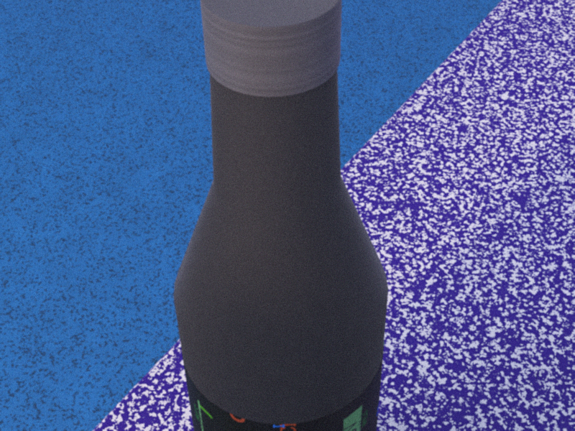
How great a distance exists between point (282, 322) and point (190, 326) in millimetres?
28

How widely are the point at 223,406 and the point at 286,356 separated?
0.03m

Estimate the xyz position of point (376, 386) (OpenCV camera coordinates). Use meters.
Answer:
(0.026, 0.050, 0.269)

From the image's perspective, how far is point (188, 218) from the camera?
1849mm

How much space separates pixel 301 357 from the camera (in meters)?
0.23

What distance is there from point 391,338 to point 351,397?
167 millimetres

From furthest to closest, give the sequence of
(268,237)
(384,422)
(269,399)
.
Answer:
(384,422) > (269,399) > (268,237)

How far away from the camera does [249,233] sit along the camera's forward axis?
221 mm

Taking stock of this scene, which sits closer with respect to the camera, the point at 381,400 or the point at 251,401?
the point at 251,401

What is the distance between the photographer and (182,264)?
252 mm

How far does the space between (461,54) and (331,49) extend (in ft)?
1.34

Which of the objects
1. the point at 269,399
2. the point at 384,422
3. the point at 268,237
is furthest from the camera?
the point at 384,422

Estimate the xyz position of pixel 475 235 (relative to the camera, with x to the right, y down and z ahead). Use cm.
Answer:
(9.5, 1.0, 46.6)

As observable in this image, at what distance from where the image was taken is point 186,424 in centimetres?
38.7

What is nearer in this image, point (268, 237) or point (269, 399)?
point (268, 237)

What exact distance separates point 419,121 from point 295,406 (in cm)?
31.7

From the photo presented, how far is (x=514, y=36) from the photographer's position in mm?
599

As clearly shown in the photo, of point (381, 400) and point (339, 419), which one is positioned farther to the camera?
point (381, 400)

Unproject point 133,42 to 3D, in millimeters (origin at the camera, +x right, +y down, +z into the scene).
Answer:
(-391, -440, 2326)

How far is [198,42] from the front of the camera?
7.613 ft

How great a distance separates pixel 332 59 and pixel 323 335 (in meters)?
0.07

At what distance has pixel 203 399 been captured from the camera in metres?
0.26

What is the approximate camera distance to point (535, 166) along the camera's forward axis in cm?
50.4
